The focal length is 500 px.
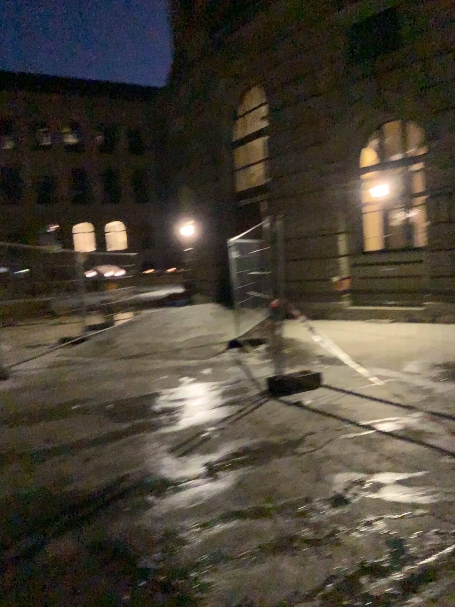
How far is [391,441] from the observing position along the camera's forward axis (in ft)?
13.1

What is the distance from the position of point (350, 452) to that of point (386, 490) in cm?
65

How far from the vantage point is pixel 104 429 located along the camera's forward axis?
4.71 metres

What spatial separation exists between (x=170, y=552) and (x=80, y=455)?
172 cm

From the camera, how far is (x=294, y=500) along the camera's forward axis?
312cm

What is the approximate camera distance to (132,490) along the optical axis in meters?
3.37

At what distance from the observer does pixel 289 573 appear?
7.84ft

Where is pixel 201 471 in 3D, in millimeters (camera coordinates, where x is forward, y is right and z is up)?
(3627, -180, -1257)

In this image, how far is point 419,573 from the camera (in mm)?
2324

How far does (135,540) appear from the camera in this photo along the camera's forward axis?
2.74 m

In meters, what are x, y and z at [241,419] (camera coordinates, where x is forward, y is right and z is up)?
(4.75, 0.14, -1.15)

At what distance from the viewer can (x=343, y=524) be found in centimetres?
280

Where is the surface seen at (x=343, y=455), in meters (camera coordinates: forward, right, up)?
(3.77, 0.88, -1.18)

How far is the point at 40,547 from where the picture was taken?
271 cm
